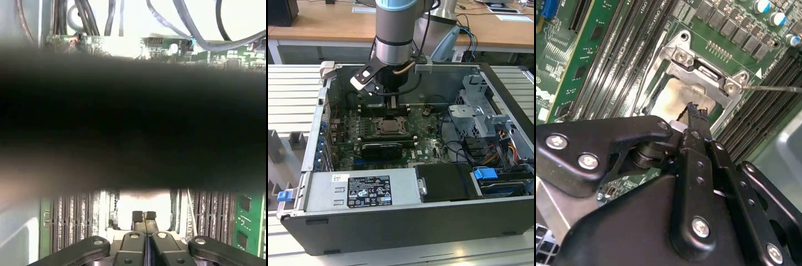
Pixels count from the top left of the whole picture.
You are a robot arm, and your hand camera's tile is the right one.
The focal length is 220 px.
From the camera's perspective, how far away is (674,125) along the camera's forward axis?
13.2 centimetres

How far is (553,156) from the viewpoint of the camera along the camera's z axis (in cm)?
6.5

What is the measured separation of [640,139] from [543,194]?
0.042 m

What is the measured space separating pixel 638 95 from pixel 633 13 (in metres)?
0.059

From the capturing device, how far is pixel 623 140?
8.9 cm

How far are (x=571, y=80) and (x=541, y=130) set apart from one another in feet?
0.300

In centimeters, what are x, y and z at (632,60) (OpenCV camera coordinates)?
(-2.8, -5.5, 16.6)

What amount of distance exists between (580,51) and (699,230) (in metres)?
0.128

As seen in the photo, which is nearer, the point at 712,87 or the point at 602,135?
the point at 602,135

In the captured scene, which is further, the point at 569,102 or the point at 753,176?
the point at 569,102

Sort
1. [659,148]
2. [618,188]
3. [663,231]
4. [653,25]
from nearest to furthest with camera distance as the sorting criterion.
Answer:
[663,231], [659,148], [653,25], [618,188]

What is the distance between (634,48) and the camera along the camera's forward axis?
0.532 ft

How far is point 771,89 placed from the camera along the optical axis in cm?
17.3

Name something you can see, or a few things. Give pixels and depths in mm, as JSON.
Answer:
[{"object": "thin silvery metal cpu cover", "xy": [697, 74], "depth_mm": 166}]

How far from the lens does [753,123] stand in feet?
0.629

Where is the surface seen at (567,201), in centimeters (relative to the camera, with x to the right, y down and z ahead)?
(-3.0, 2.0, 6.6)

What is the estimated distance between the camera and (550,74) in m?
0.174

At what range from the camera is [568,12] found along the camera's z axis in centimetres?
15.3
